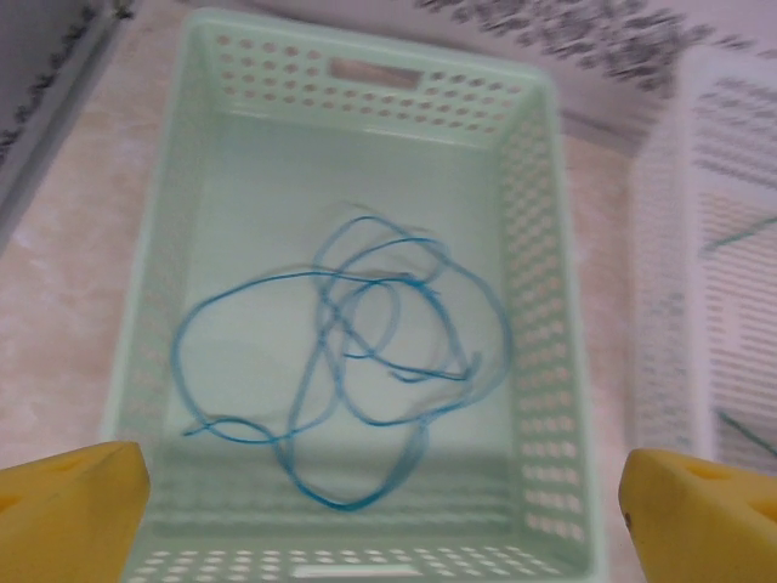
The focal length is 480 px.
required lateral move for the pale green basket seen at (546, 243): Right
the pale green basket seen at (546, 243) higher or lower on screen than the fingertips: Higher
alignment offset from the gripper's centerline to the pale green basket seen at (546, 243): Right 10.9 centimeters and down 3.7 centimeters
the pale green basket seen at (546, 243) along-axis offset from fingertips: 23.4 centimeters
